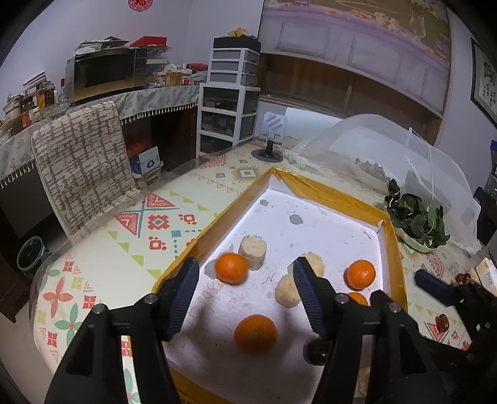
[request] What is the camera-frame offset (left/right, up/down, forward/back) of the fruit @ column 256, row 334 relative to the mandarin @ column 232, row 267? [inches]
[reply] 0.8 right / 1.7 down / 1.9 back
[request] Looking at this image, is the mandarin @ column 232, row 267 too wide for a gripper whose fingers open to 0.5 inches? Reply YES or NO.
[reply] YES
